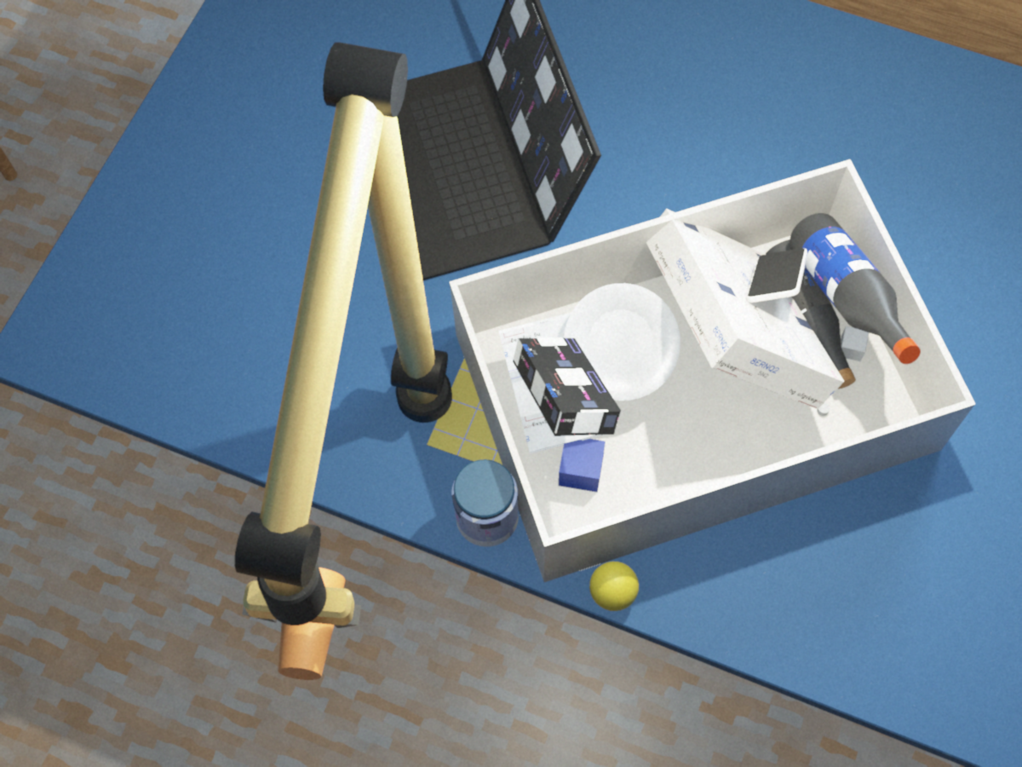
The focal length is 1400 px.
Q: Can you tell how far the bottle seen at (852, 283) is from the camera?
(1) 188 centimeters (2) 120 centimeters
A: (1)
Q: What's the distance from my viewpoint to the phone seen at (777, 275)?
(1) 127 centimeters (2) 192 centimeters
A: (2)
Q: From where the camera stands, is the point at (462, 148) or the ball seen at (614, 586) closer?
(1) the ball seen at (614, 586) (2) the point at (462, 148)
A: (1)
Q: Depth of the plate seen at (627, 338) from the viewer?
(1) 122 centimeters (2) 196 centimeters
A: (2)
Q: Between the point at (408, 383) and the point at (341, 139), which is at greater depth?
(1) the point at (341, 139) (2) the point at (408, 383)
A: (2)
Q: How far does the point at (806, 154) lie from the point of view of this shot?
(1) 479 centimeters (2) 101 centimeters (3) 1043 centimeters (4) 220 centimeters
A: (4)
